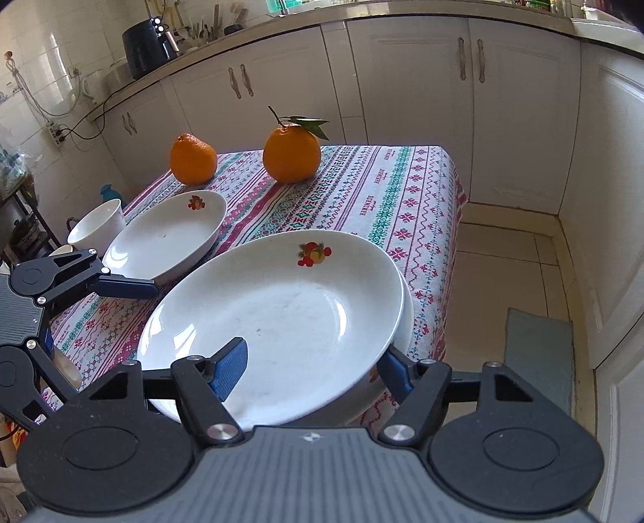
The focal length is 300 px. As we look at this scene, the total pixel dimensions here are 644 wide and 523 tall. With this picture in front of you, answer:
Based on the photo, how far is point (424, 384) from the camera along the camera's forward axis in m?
0.079

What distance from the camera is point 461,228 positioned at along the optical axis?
1.037 meters

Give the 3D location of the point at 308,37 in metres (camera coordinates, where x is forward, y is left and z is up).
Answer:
(0.761, 0.008, 0.793)

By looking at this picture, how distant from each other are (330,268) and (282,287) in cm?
3.8

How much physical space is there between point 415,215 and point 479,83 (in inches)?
29.90

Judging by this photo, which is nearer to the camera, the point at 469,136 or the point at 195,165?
the point at 195,165

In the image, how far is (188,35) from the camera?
120.0cm

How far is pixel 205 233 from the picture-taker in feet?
1.181

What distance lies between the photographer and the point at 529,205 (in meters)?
0.877

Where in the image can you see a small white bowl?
(96, 227)

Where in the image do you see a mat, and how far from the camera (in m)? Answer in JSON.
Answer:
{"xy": [535, 354], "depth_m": 0.639}

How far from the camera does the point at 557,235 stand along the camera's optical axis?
2.713ft

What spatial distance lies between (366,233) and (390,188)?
0.296 ft

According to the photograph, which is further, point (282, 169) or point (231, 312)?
point (282, 169)

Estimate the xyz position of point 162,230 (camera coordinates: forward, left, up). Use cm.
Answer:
(38.3, 21.0, 6.5)

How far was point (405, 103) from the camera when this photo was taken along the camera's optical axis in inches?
32.81

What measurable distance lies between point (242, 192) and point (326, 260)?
252mm

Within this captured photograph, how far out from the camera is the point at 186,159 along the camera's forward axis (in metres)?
0.434
